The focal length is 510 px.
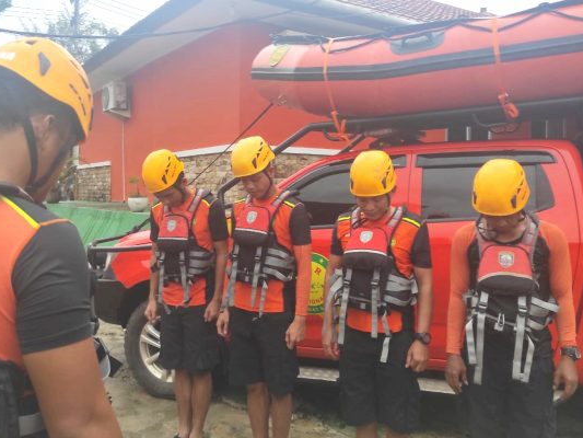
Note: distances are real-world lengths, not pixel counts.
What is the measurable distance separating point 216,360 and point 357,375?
1068mm

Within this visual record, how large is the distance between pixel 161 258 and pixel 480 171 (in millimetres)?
2049

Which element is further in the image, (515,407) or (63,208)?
(63,208)

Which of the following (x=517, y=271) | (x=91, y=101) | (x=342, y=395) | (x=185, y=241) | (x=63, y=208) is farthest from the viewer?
(x=63, y=208)

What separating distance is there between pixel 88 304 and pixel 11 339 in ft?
0.52

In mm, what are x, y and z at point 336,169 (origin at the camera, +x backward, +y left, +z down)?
(-3614, -315, -351)

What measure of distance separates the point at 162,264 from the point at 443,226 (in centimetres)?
185

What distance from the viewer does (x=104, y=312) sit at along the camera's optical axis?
4104 millimetres

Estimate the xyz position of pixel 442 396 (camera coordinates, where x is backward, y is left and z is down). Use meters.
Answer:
(-4.24, -1.24, 1.47)

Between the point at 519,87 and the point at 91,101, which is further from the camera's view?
the point at 519,87

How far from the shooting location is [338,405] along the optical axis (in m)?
4.08

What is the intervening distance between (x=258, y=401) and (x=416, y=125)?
212 cm

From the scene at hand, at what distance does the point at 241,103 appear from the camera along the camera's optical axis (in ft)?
29.2

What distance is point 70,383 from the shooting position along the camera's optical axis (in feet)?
3.48

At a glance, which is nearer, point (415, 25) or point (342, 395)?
point (342, 395)

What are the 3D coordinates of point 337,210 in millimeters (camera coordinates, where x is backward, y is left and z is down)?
(-3634, -325, -58)

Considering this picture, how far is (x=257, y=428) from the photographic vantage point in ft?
10.2

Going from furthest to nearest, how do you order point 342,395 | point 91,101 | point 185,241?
point 185,241 > point 342,395 > point 91,101

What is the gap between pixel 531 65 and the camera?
120 inches

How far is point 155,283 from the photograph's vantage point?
3528 millimetres

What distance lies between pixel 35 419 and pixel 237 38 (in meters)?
8.53

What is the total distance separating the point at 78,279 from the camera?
1083 millimetres

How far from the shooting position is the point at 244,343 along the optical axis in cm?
313
